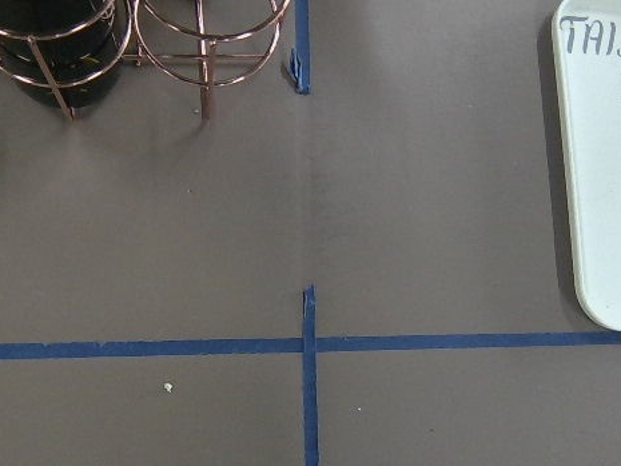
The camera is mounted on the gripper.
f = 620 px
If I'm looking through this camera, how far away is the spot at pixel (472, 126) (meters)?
0.468
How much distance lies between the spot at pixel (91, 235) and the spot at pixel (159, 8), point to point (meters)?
0.163
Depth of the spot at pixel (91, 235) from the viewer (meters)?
0.394
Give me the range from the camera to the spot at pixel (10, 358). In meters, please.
0.371
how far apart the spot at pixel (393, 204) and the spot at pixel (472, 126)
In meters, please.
0.089
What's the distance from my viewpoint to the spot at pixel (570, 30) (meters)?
0.500
